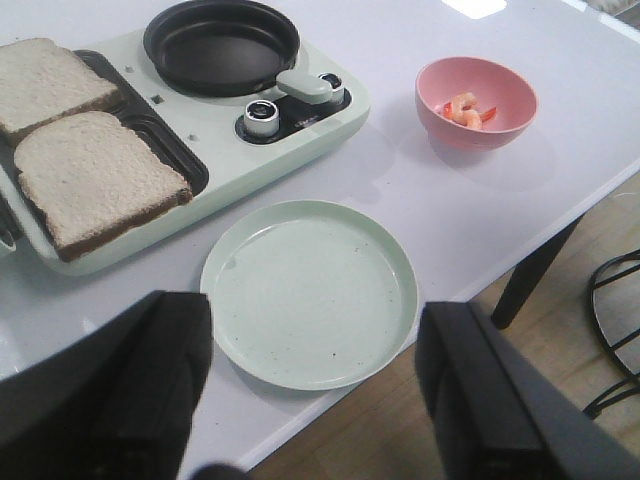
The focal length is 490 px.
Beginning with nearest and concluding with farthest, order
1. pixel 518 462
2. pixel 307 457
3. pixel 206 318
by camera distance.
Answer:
pixel 518 462, pixel 206 318, pixel 307 457

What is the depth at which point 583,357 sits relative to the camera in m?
1.280

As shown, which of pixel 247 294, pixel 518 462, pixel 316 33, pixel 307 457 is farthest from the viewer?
pixel 307 457

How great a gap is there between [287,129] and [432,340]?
1.292 ft

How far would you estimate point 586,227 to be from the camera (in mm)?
1566

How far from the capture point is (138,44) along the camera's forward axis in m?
0.543

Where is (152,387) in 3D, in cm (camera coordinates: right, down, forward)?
(-2.8, 2.8, 8.2)

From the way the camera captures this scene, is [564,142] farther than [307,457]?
No

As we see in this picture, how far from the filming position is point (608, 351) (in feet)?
4.209

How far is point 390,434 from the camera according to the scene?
3.647 ft

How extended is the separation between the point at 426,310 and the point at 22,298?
1.341 feet

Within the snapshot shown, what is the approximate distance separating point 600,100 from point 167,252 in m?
0.577

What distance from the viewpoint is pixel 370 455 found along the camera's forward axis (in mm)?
1081

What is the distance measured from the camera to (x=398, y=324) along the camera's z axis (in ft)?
1.360

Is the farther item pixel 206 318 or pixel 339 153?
pixel 339 153

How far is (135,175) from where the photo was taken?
0.407 meters

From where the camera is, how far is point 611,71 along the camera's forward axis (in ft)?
2.279

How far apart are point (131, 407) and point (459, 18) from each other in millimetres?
794

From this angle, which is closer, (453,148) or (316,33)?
(453,148)

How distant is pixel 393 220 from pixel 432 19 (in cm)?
40.5

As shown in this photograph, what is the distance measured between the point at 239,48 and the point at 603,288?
1.301 meters

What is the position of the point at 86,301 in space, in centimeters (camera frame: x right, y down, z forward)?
(-19.7, 7.0, 41.5)

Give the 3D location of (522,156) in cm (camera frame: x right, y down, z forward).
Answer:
(23.4, -7.1, 57.2)
